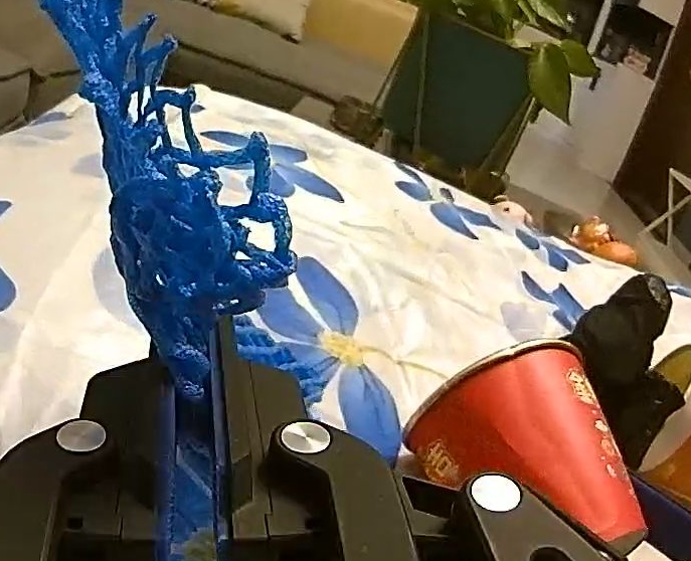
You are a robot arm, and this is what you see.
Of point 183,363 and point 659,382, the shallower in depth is point 183,363.
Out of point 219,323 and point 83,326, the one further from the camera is point 83,326.
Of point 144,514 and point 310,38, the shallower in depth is point 144,514.
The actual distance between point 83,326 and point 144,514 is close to 0.142 m.
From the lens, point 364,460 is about 0.080 m away.
